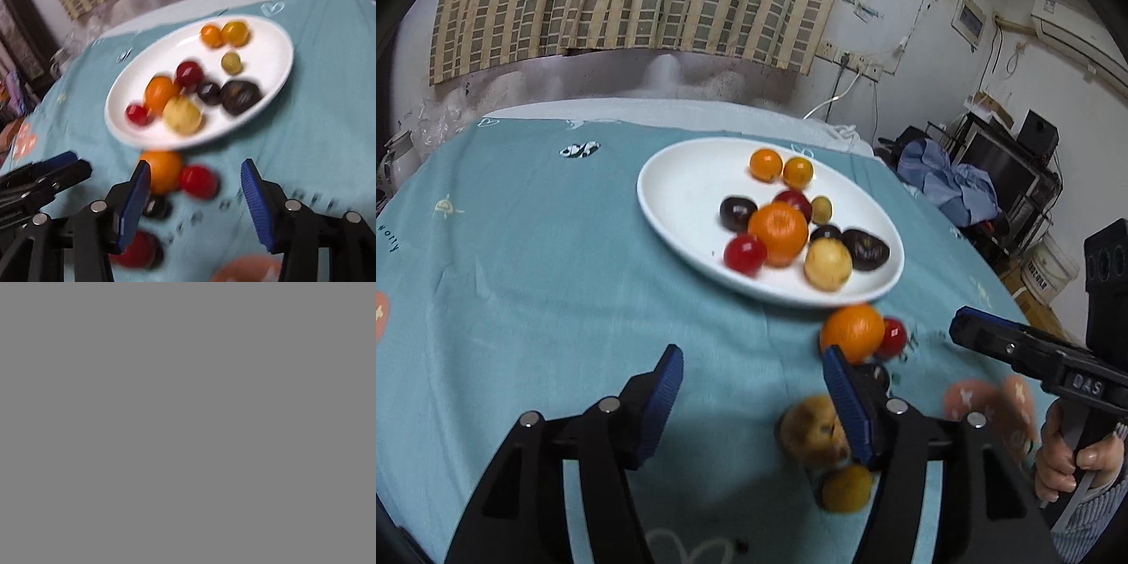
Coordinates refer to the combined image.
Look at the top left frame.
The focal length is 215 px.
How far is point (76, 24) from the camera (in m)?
1.275
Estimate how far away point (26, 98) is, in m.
1.550
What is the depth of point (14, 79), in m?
1.426
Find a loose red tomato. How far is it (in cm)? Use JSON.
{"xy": [198, 181], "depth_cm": 16.2}
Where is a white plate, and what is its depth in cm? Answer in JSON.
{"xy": [283, 49], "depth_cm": 23.0}
